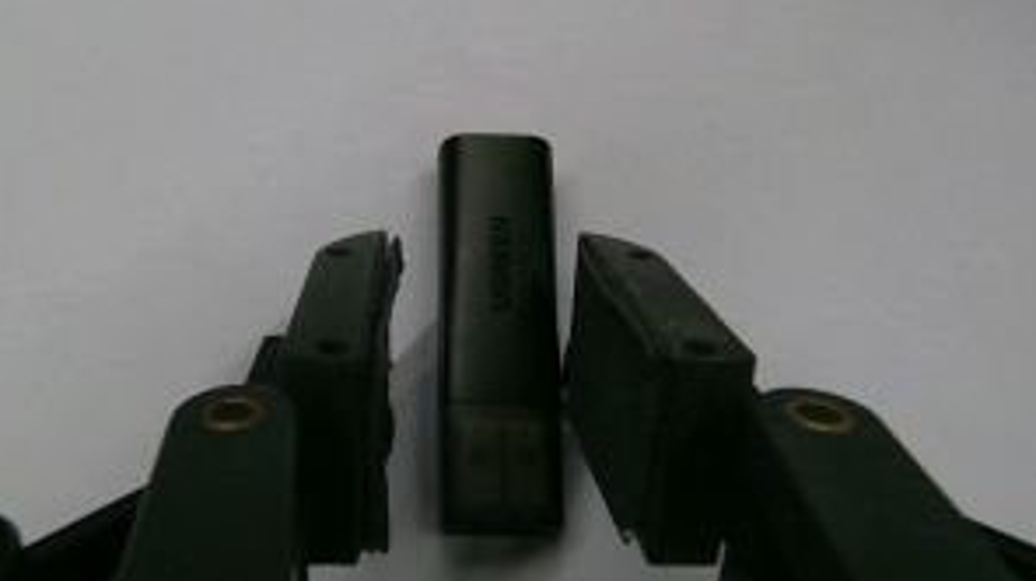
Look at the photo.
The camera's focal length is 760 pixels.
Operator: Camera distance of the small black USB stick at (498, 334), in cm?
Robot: The camera is 10.1 cm from the small black USB stick at (498, 334).
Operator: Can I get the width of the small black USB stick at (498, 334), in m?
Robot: Maybe 0.016 m.
